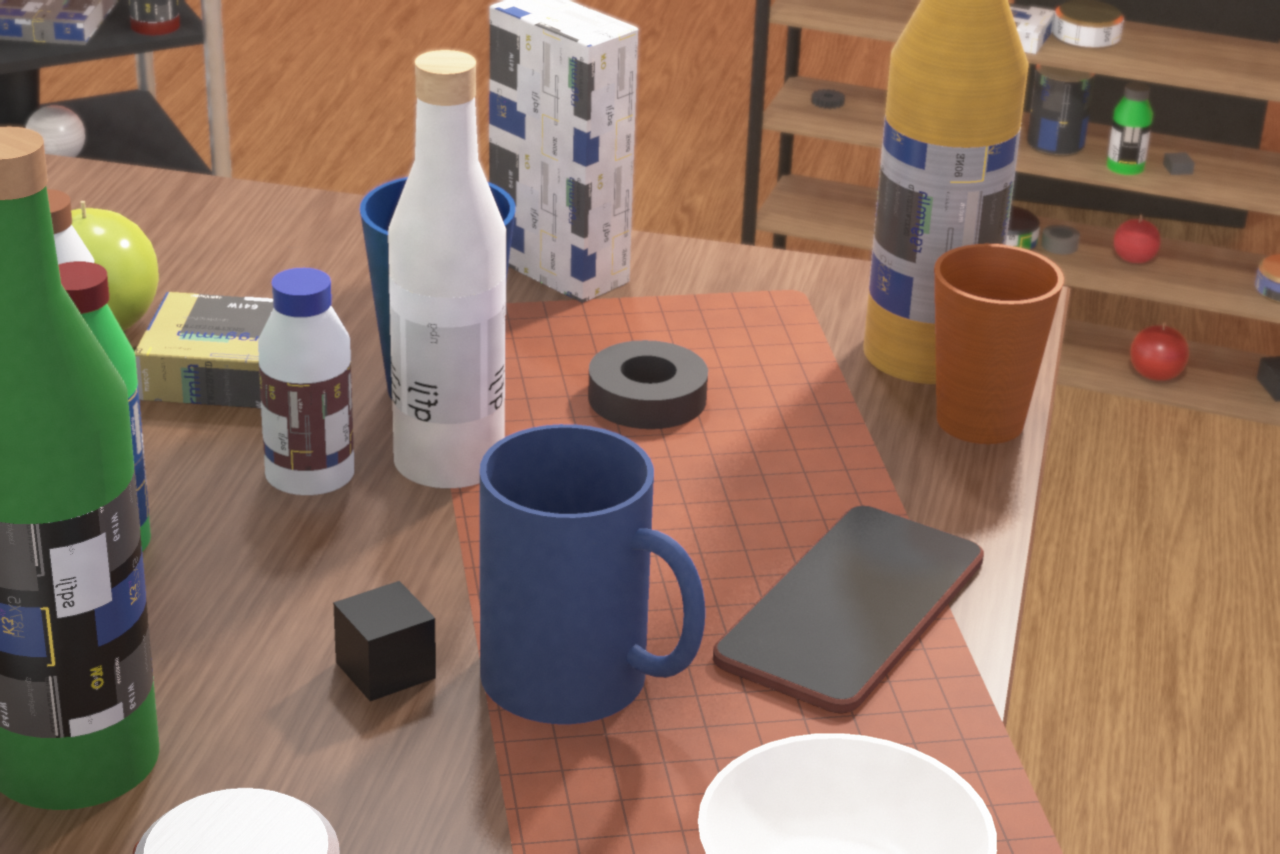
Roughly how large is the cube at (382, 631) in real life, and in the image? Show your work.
Physical span ≈ 4.8 cm
Opposite edges: (369, 591), (401, 689)
Apparent span = sqrt((401 - 369)^2 + (689 - 591)^2) = 103 px
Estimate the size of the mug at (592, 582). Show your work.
Physical span ≈ 13.6 cm
Opposite edges: (592, 427), (592, 720)
Apparent span = 720 - 427 = 293 px
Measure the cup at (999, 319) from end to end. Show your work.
Physical span ≈ 11.1 cm
Opposite edges: (999, 244), (999, 443)
Apparent span = 443 - 244 = 199 px
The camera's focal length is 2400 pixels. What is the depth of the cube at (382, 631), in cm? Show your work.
Depth = focal length * physical span / apparent span = 2400 * 4.8 / 103 = 111.8 cm
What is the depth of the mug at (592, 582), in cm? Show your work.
Depth = focal length * physical span / apparent span = 2400 * 13.6 / 293 = 111.4 cm
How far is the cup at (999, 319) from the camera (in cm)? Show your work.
Depth = focal length * physical span / apparent span = 2400 * 11.1 / 199 = 133.9 cm
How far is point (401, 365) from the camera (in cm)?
125.0
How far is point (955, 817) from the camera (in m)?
1.030
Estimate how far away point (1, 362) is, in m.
0.945
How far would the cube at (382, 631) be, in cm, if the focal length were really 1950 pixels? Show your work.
Depth = focal length * physical span / apparent span = 1950 * 4.8 / 103 = 90.9 cm
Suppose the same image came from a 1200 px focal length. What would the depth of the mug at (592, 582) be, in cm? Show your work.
Depth = focal length * physical span / apparent span = 1200 * 13.6 / 293 = 55.7 cm
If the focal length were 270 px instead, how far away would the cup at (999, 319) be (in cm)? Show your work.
Depth = focal length * physical span / apparent span = 270 * 11.1 / 199 = 15.1 cm
